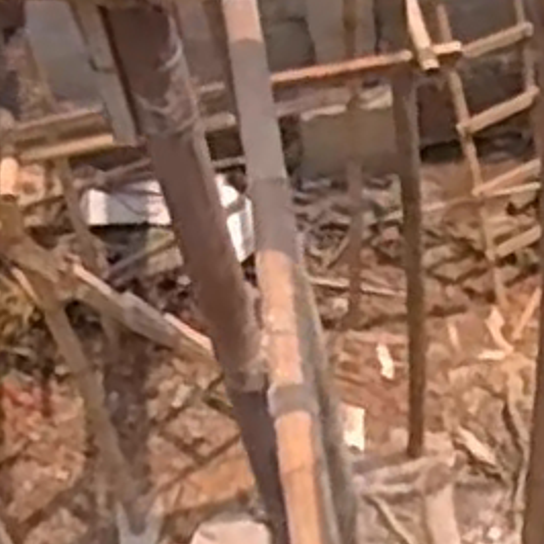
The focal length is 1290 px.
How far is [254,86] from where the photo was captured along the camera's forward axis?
2127 mm

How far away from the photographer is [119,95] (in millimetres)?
1411

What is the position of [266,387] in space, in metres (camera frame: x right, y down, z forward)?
(-0.007, 0.159, 1.818)

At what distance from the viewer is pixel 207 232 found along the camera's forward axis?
1.542 m

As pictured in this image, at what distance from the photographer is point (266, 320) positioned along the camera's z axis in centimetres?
182.0

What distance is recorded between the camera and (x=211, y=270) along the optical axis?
159.7cm

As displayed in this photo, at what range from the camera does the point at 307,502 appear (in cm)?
166.8

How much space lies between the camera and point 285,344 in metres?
1.816

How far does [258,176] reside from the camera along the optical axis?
200.2 cm

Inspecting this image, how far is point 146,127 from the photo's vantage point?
4.691ft

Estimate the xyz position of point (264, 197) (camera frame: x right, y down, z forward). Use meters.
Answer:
(-0.011, -0.115, 1.982)
